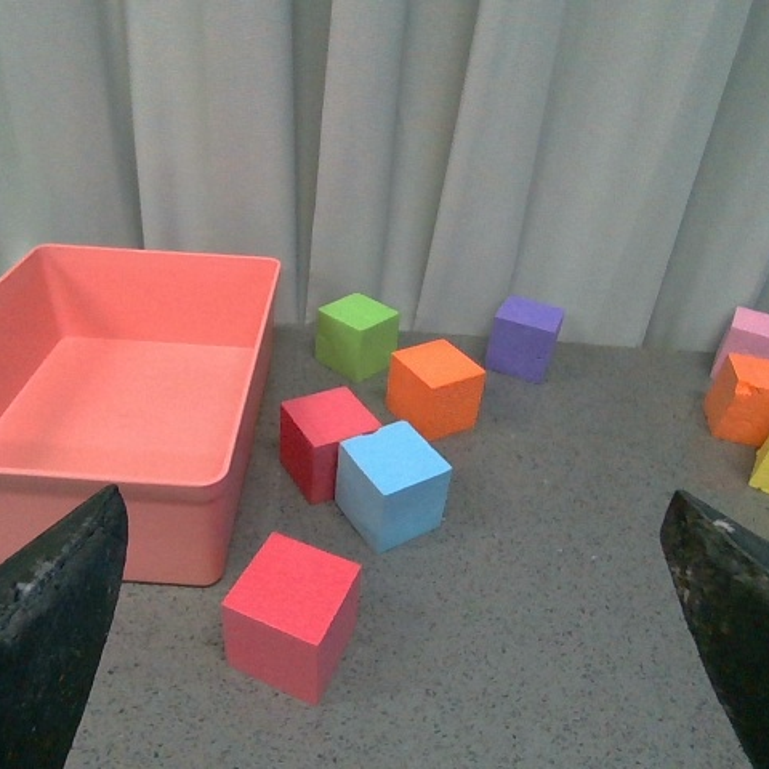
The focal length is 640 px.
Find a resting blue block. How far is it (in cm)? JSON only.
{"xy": [393, 479], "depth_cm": 42.7}
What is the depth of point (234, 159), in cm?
63.6
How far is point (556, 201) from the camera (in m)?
0.65
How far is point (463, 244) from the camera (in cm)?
66.2
